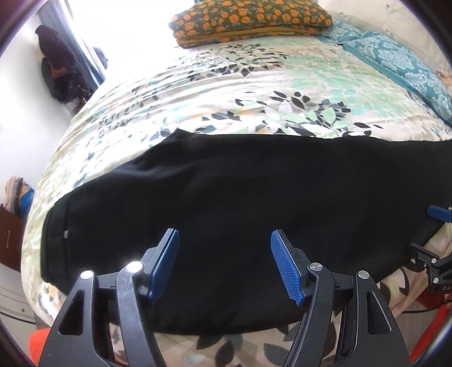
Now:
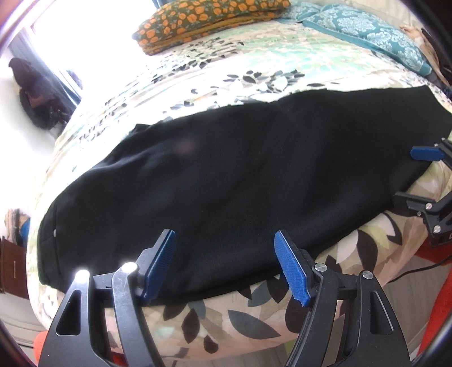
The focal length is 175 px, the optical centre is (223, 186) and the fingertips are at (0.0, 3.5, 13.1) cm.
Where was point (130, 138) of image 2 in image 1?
[169, 144]
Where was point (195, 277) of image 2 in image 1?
[240, 315]
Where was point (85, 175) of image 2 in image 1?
[108, 177]
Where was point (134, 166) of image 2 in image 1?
[175, 181]
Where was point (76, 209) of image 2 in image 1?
[96, 214]
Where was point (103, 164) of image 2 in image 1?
[132, 166]
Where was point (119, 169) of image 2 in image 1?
[155, 180]
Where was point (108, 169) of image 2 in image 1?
[140, 177]
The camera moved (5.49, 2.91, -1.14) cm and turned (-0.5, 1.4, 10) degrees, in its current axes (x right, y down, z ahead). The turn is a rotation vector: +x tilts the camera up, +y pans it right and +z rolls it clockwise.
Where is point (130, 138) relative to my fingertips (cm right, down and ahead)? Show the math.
Match in image 1: (169, 144)
Lens distortion: too large to triangulate
Depth by eye ≈ 23.4 cm
Right of the camera ≈ -14.3 cm
Down from the camera ≈ -7.4 cm
Offset = (right, down, depth) − fingertips = (-14.3, -7.4, 23.4) − (0.0, 3.5, 13.1) = (-14.3, -10.9, 10.3) cm
Would the fingertips close on that exact spot? no
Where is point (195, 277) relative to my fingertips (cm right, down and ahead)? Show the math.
Match in image 1: (240, 315)
Lens distortion: too large to triangulate
Depth by eye ≈ 13.6 cm
Right of the camera ≈ -2.4 cm
Down from the camera ≈ 7.9 cm
Offset = (right, down, depth) − fingertips = (-2.4, 7.9, 13.6) − (0.0, 3.5, 13.1) = (-2.4, 4.4, 0.5) cm
Would the fingertips close on that exact spot? no
